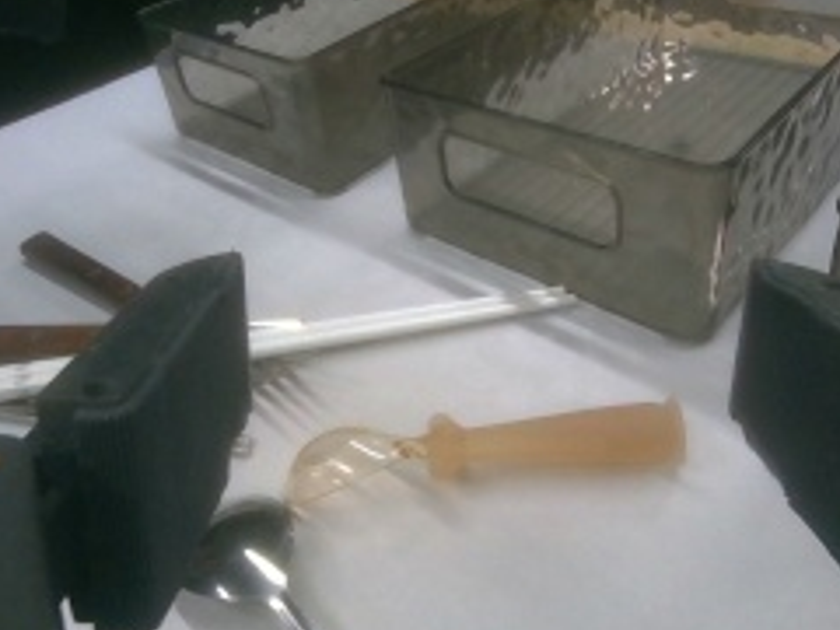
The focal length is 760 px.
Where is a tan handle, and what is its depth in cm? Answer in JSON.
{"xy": [617, 435], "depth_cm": 23.3}
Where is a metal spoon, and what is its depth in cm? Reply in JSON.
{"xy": [246, 544], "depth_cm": 22.1}
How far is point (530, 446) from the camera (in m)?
0.237
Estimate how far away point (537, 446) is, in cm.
23.7
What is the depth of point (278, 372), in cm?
29.5
